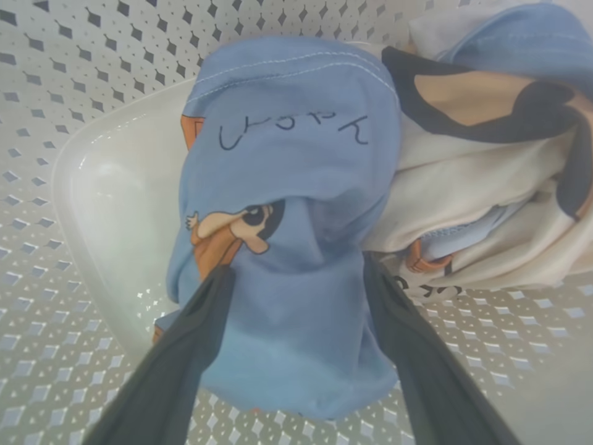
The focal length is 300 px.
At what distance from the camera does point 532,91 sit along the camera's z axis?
11.8 centimetres

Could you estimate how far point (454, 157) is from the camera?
0.466 feet

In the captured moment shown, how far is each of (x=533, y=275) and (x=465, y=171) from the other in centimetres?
5.3

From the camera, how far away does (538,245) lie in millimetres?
119

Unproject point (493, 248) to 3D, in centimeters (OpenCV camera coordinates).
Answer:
(8.7, 1.2, 13.2)

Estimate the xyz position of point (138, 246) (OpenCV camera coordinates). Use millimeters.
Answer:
(-92, 14, 181)

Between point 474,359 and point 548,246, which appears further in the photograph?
point 474,359

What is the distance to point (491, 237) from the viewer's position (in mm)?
132

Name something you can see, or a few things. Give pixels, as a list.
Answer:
- light blue garment (290,154)
- cream garment (530,203)

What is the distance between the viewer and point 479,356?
0.544 ft

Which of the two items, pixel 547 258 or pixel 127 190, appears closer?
pixel 547 258

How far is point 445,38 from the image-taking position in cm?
14.6

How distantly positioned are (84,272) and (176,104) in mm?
92

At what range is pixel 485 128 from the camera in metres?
0.133

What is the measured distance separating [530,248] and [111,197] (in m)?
0.198

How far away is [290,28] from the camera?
0.133 meters
